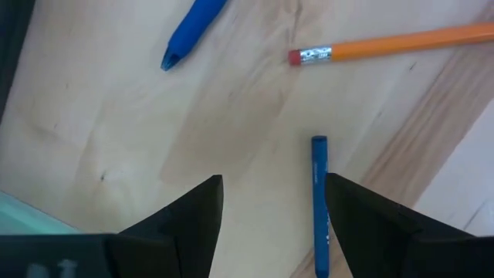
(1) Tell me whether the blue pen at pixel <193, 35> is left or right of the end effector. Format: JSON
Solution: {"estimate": "left"}
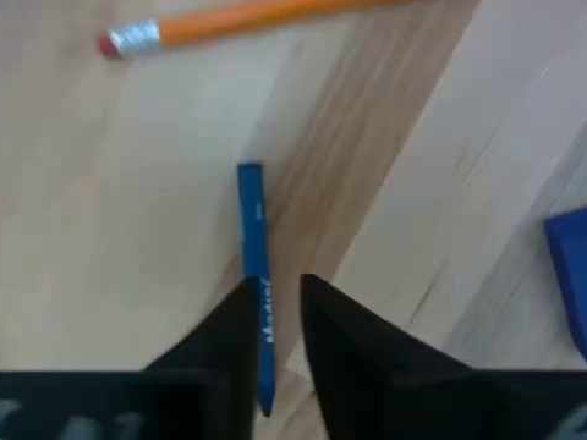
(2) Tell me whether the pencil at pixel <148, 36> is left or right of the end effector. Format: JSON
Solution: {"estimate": "left"}
